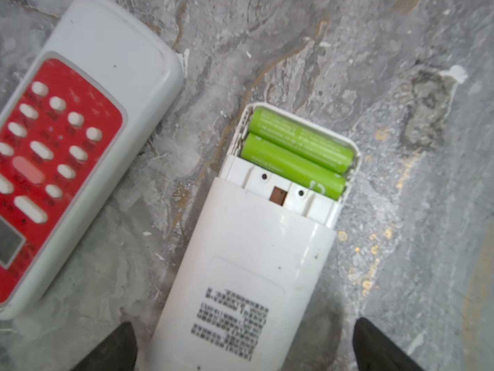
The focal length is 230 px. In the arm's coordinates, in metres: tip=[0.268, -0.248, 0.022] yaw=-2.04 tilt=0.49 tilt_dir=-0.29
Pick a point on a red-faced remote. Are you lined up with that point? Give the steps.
Red-faced remote: at (36, 166)
Going straight down, the gripper lands at: (241, 335)
Offset right in the image ≈ -0.084 m
Offset up in the image ≈ 0.065 m
Image right, in the arm's axes = (cos(yaw), sin(yaw)) = (cos(-2.04), sin(-2.04)) = (-0.452, -0.892)
Image up, in the arm's axes = (-sin(yaw), cos(yaw)) = (0.892, -0.452)
Move = offset right * image right + offset up * image up = -0.084 * (-0.452, -0.892) + 0.065 * (0.892, -0.452) = (0.096, 0.046) m
Goal = tip + move = (0.268, -0.248) + (0.096, 0.046) = (0.364, -0.202) m
Length of the move = sqrt(0.096^2 + 0.046^2) = 0.106 m
Lined up (within 0.02 m)? 0.106 >= 0.02, so no
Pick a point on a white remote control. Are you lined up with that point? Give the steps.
White remote control: at (242, 274)
Going straight down, the gripper lands at: (241, 335)
Offset right in the image ≈ 0.001 m
Offset up in the image ≈ 0.024 m
Image right, in the arm's axes = (cos(yaw), sin(yaw)) = (cos(-2.04), sin(-2.04)) = (-0.452, -0.892)
Image up, in the arm's axes = (-sin(yaw), cos(yaw)) = (0.892, -0.452)
Move = offset right * image right + offset up * image up = 0.001 * (-0.452, -0.892) + 0.024 * (0.892, -0.452) = (0.021, -0.012) m
Goal = tip + move = (0.268, -0.248) + (0.021, -0.012) = (0.289, -0.260) m
Length of the move = sqrt(0.021^2 + (-0.012)^2) = 0.024 m
Lined up (within 0.02 m)? 0.024 >= 0.02, so no
